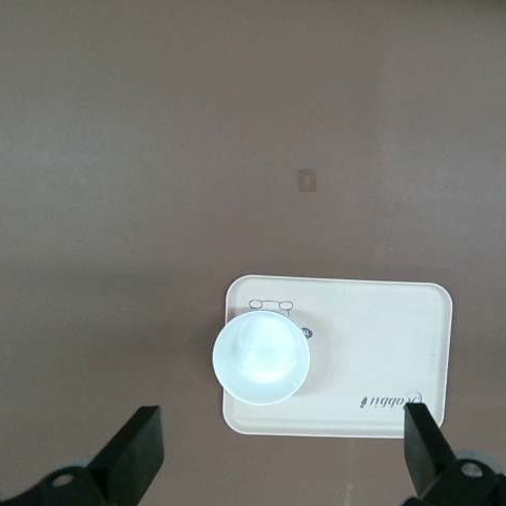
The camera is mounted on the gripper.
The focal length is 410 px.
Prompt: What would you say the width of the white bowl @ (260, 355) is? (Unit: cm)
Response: 12.0 cm

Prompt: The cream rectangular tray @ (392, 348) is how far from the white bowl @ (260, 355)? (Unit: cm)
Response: 18.0 cm

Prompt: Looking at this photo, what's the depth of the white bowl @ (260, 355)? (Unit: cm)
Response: 54.2 cm

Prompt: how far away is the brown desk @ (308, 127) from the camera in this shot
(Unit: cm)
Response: 53.8 cm

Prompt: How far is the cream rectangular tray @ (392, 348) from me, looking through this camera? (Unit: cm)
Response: 56.3 cm

